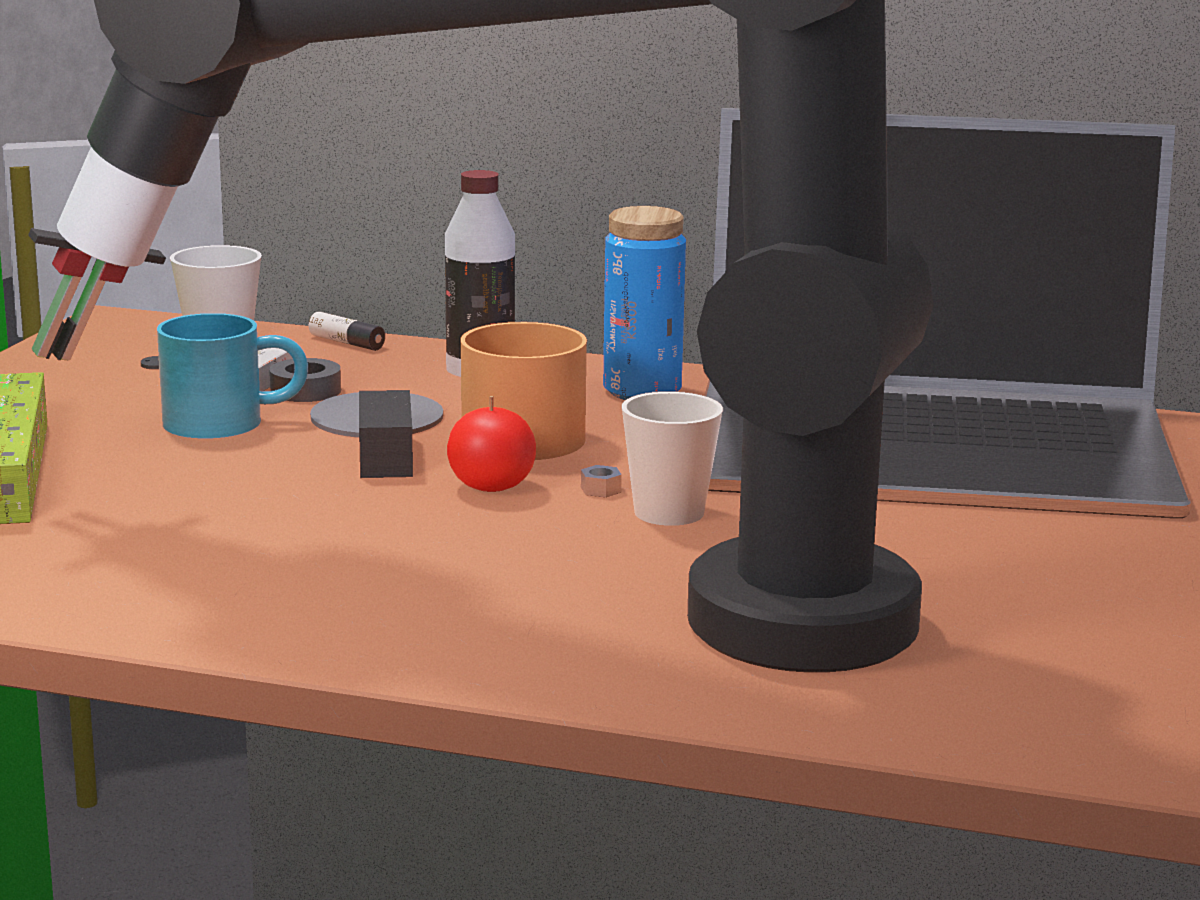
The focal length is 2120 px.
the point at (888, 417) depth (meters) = 1.59
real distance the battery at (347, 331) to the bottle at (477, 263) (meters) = 0.16
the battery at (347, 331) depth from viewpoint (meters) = 1.78
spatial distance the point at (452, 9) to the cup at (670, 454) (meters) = 0.33
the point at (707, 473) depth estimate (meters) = 1.41
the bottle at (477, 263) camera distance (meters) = 1.68
